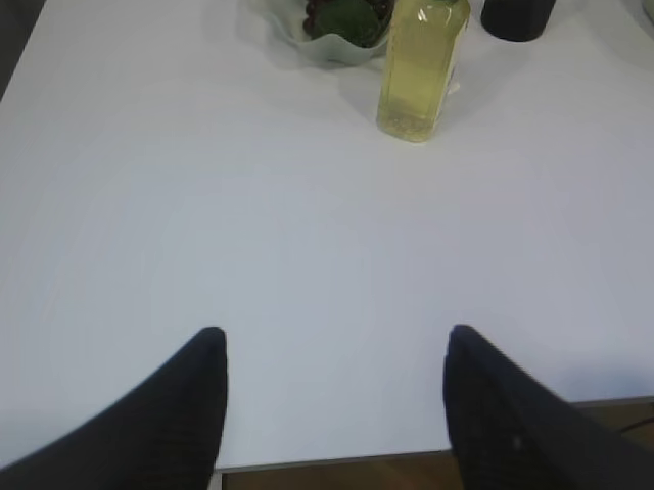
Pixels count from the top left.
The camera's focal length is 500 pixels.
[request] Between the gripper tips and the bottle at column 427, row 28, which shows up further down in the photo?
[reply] the gripper tips
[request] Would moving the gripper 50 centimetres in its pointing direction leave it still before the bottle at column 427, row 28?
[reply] no
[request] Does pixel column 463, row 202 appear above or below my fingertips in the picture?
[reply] above
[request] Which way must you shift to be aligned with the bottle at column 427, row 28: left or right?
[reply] right
